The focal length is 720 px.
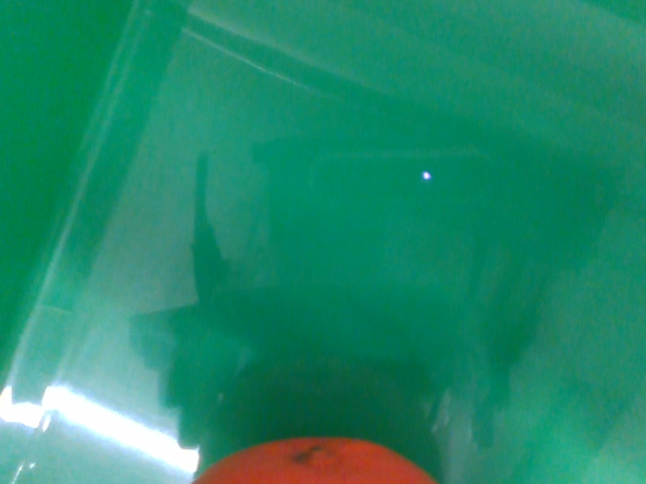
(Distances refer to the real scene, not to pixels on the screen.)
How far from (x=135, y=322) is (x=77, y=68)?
0.199 ft

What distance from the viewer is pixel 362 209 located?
0.176m

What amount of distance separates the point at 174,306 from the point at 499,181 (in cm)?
8.5

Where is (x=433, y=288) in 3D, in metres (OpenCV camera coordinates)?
(0.027, 0.011, 0.177)

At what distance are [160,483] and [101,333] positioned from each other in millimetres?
40

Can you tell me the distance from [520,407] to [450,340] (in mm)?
24

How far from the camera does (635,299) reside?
176mm

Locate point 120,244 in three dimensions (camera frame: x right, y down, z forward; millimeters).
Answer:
(-49, 1, 178)

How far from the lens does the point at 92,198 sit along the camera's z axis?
0.177 meters

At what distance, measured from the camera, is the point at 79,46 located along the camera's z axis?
0.521 feet

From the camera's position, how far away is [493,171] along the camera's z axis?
17.5 centimetres

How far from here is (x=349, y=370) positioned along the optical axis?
0.588 ft

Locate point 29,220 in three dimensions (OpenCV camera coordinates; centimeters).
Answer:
(-6.6, -0.5, 16.7)

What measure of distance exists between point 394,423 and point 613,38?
10.7 cm

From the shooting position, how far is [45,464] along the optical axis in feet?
0.597

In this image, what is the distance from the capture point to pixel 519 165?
175 millimetres

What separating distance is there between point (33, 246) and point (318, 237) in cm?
6.7

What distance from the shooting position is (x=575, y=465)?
0.591 ft
